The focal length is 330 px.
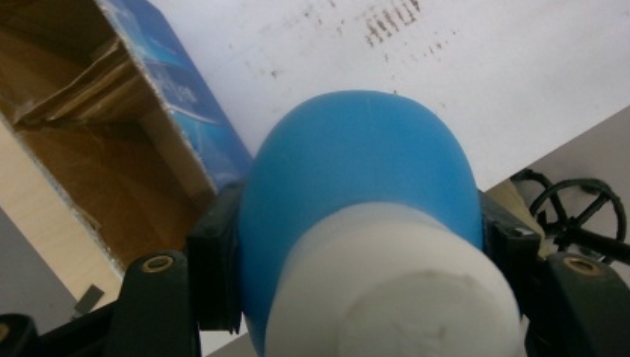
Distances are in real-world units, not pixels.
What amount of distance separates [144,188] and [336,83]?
0.238 metres

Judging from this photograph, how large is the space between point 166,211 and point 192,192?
0.206 ft

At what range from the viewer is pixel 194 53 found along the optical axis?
378 millimetres

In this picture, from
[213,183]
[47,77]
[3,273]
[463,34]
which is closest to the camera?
[213,183]

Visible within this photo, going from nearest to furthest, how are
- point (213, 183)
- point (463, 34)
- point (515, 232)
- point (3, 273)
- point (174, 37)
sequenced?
point (515, 232), point (213, 183), point (174, 37), point (463, 34), point (3, 273)

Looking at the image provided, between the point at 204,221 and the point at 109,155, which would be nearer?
the point at 204,221

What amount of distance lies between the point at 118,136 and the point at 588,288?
376 mm

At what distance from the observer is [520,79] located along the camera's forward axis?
1.288ft

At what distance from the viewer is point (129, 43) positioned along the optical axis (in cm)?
21.9

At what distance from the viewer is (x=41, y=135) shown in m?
0.245

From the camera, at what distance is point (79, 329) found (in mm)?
65

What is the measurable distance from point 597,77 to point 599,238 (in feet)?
2.650

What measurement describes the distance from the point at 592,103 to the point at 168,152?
521 mm

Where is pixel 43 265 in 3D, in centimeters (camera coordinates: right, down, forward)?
(-94.0, 30.0, 112.4)

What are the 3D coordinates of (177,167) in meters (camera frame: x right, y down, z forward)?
(-0.166, -0.014, 0.395)

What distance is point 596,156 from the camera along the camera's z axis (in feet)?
3.415

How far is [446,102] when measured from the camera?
0.394m

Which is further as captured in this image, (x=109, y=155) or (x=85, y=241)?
(x=85, y=241)

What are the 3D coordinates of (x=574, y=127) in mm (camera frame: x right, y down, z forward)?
(323, -63, 404)

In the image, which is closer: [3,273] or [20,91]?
[20,91]

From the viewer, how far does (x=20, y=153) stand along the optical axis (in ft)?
1.336

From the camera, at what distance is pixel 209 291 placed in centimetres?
7.7

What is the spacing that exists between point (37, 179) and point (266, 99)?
0.312 metres
